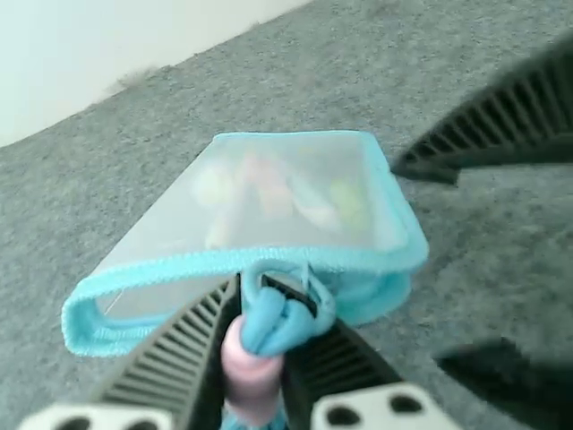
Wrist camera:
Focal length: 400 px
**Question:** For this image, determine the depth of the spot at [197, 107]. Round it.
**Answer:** Roughly 39 centimetres.

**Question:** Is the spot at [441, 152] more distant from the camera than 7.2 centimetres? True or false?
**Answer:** True.

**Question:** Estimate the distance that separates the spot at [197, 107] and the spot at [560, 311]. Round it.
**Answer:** Roughly 32 centimetres.

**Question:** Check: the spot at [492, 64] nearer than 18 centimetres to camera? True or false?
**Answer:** False.

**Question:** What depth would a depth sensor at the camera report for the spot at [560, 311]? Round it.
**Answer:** Roughly 20 centimetres.

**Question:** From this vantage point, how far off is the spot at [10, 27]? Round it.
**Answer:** Roughly 36 centimetres.

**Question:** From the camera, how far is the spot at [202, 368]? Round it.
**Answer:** Roughly 8 centimetres.

